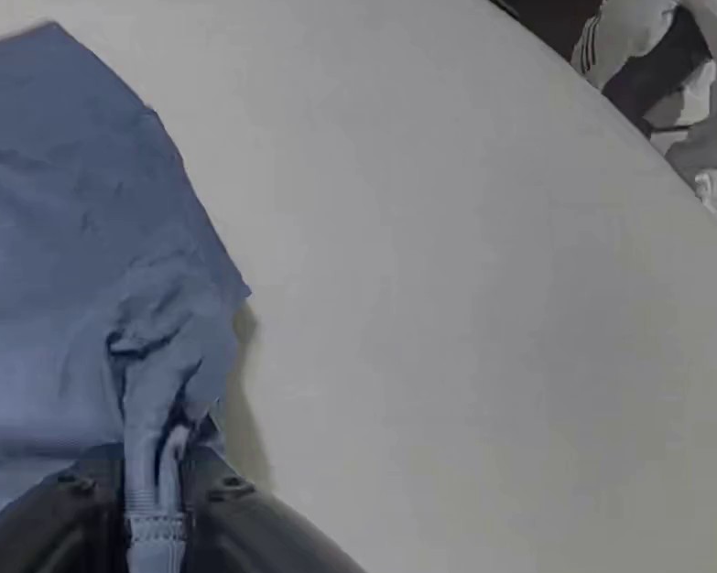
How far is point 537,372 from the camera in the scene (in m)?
0.253

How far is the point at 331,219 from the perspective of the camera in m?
0.284

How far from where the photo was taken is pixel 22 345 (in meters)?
0.174

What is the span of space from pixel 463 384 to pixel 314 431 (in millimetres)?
73

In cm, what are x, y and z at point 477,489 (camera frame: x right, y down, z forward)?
(5.4, 8.3, 21.1)

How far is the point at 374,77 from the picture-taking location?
394 mm

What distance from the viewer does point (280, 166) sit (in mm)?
303

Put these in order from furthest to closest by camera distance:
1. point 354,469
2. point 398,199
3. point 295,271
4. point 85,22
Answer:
point 85,22 → point 398,199 → point 295,271 → point 354,469

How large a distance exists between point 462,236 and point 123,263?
0.185m

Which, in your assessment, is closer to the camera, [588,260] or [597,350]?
[597,350]

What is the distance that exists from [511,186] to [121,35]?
0.340m

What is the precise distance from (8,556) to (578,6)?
67.06 inches

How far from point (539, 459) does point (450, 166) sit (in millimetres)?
189

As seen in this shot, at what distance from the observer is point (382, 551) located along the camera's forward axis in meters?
0.187

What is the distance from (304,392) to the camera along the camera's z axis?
0.721 ft

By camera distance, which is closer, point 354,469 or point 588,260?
point 354,469

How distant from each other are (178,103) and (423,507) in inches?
11.38

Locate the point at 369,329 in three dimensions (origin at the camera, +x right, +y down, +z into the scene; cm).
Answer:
(0.6, 2.0, 24.6)

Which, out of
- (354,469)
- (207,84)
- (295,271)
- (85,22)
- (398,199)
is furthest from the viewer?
(85,22)

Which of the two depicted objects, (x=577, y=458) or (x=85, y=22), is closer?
(x=577, y=458)

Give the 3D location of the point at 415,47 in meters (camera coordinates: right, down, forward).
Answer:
(0.062, -0.209, 0.444)

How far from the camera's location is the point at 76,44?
353 millimetres

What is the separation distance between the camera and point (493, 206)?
32.0 centimetres
